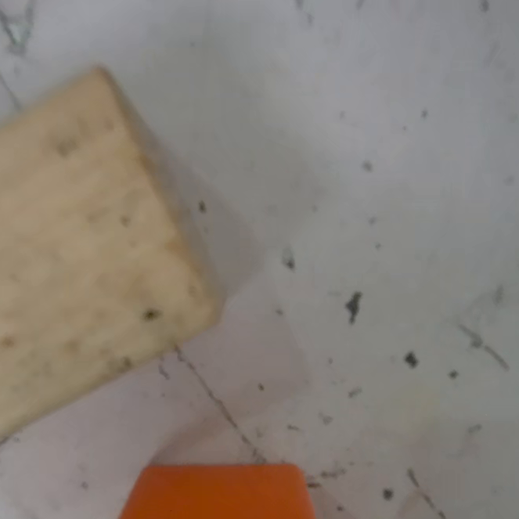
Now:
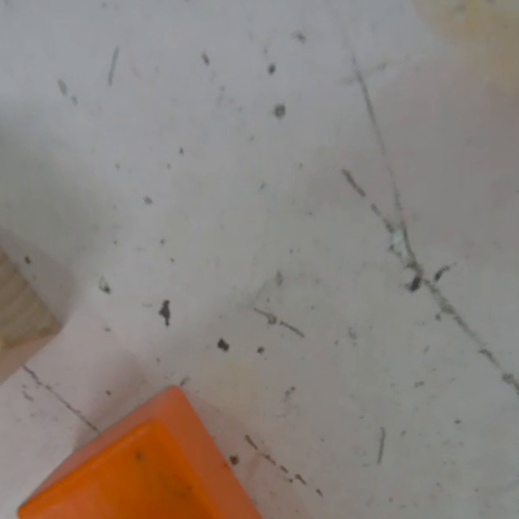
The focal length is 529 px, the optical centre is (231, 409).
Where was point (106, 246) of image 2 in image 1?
[303, 211]
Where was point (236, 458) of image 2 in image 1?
[390, 492]
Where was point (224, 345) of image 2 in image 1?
[412, 360]
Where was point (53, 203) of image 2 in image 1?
[251, 144]
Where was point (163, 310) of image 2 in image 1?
[351, 303]
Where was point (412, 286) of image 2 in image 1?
out of view
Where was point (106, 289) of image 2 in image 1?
[290, 263]
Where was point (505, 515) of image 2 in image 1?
out of view
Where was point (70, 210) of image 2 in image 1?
[270, 158]
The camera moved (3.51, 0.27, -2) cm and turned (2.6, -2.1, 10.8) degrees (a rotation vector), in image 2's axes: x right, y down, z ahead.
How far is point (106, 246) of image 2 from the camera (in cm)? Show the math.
Same point in image 1: (303, 211)
Lens distortion: small, but non-square pixels can throw off triangulation
Depth ~ 10.8 cm
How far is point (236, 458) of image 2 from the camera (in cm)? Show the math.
Same point in image 1: (390, 492)
Lens distortion: small, but non-square pixels can throw off triangulation
Depth ~ 11.7 cm
